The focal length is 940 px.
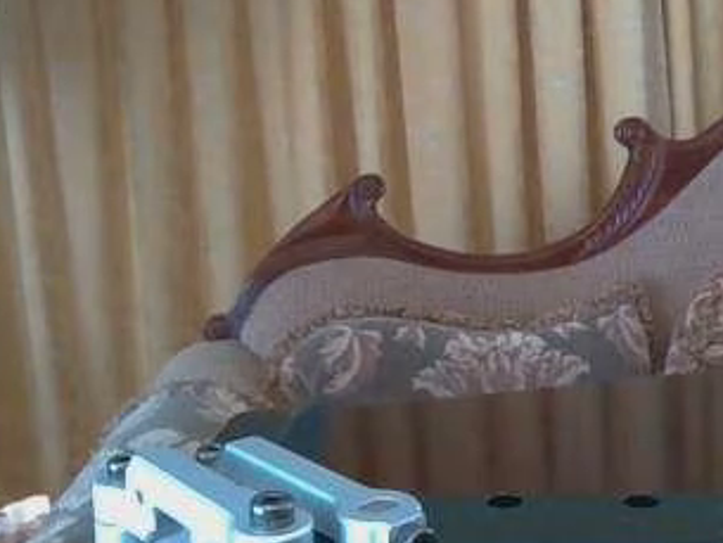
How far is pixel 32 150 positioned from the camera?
96.29 inches

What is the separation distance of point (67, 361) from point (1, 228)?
14.76 inches

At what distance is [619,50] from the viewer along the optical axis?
2.33 meters

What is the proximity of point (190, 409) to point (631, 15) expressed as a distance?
4.926 ft

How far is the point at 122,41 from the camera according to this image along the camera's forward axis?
2.40m

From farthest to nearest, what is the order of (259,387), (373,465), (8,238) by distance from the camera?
1. (8,238)
2. (259,387)
3. (373,465)

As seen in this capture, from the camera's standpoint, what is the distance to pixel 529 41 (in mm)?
2362

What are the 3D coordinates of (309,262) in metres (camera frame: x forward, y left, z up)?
(1.917, 0.099, 0.022)

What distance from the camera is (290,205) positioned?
244.0cm

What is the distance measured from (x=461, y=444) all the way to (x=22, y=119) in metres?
2.05

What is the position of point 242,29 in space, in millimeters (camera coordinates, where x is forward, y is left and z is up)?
(2395, 295, 615)

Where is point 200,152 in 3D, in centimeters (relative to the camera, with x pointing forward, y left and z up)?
(245.7, 40.3, 30.7)

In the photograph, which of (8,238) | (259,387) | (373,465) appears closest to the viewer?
(373,465)

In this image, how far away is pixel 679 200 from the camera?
6.224 ft

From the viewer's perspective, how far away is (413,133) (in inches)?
95.48

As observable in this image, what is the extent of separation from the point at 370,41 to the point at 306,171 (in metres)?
0.37

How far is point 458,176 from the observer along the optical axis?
242.8 cm

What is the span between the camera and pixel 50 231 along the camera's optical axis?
248.4 centimetres

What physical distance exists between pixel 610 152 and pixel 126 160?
123.8 cm

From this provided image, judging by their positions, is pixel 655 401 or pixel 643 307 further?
pixel 643 307

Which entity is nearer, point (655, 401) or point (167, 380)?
point (655, 401)

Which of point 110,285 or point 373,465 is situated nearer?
point 373,465

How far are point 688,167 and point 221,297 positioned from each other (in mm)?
1246
